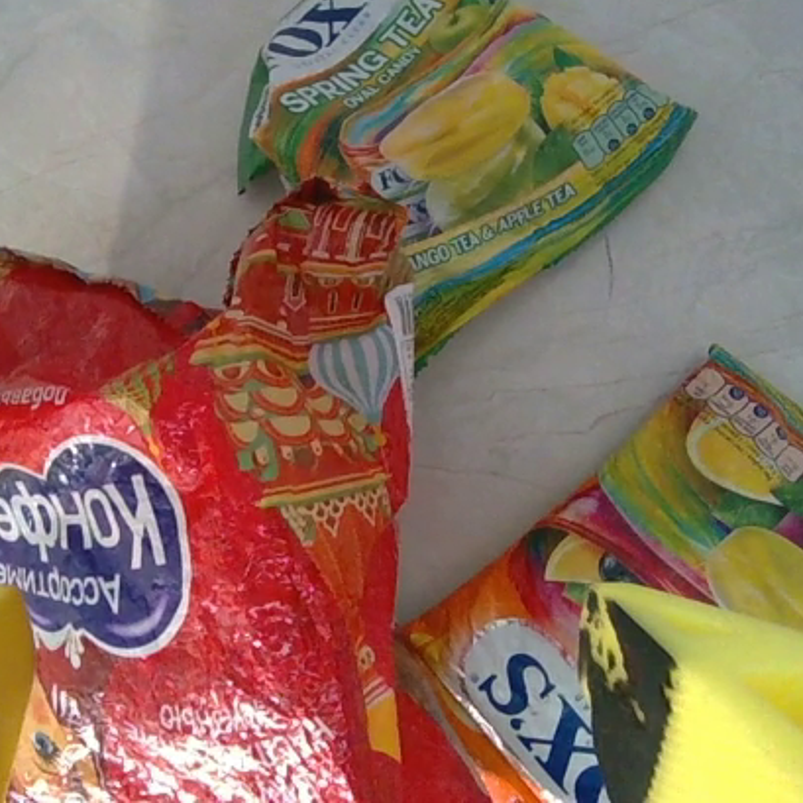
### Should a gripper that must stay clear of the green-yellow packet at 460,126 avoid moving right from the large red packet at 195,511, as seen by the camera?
yes

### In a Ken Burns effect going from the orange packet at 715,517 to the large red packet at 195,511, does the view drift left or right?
left

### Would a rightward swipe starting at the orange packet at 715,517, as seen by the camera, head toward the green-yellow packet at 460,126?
no

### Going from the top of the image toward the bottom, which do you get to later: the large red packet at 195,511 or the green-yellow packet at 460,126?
the large red packet

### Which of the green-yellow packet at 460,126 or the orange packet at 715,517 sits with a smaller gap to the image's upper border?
the green-yellow packet

